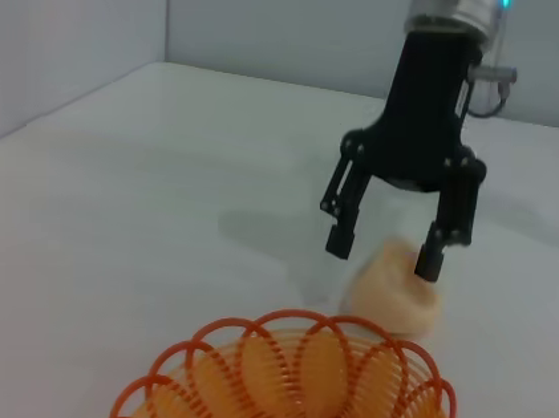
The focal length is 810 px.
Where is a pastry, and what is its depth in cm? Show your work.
Position in the image: (391, 292)
Edges: (359, 270), (439, 302)
Size in pixels = sqrt((439 - 359)**2 + (302 - 270)**2) = 86 px
Real size ~ 5.2 cm
Depth = focal length * real size / size in pixels = 810 * 5.2 / 86 = 49.0 cm
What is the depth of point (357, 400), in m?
0.401
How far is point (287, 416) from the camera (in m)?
0.394
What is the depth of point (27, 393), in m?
0.412
